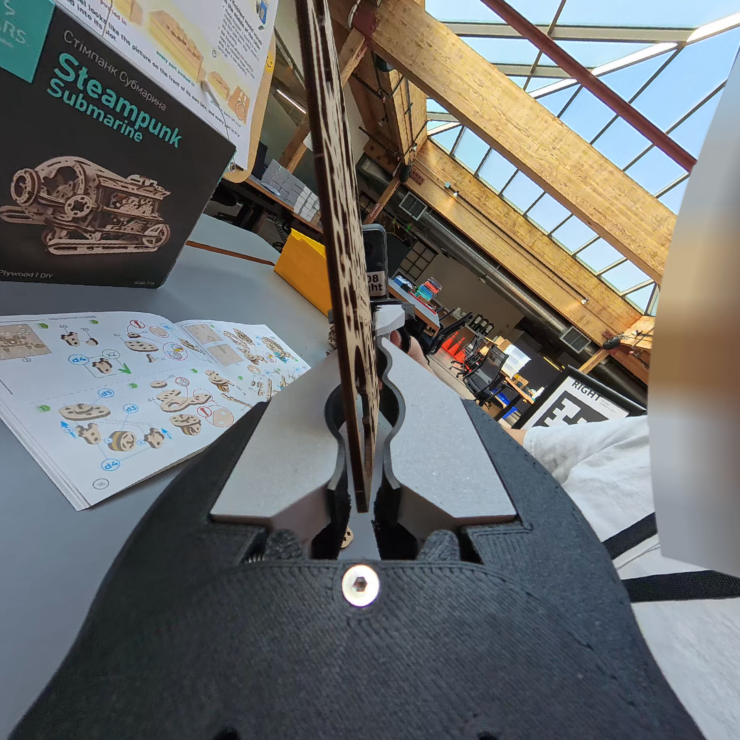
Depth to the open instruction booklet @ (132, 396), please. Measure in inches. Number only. 8.2
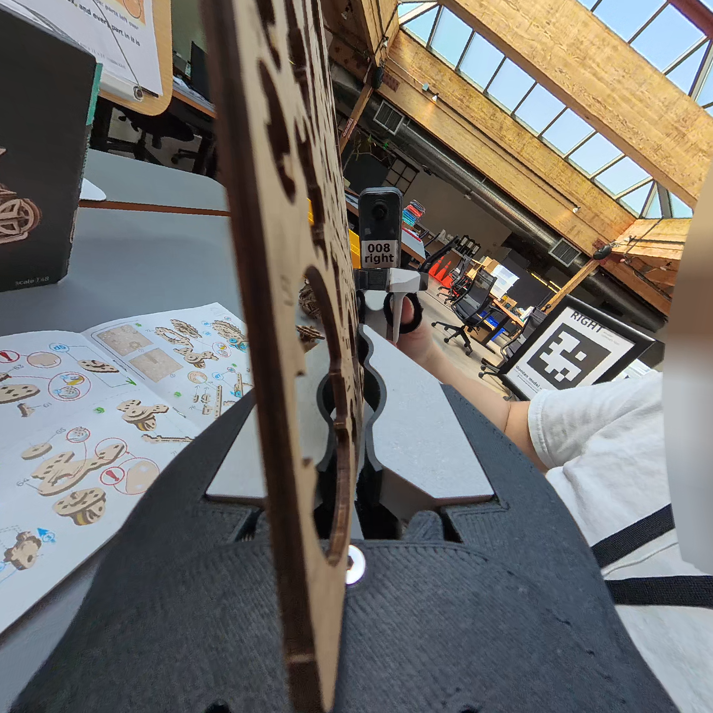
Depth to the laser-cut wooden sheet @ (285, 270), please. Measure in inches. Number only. 1.6
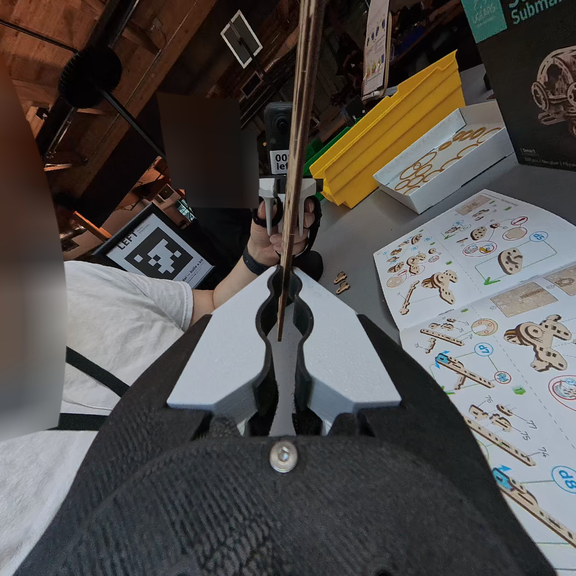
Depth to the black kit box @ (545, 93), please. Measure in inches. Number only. 7.6
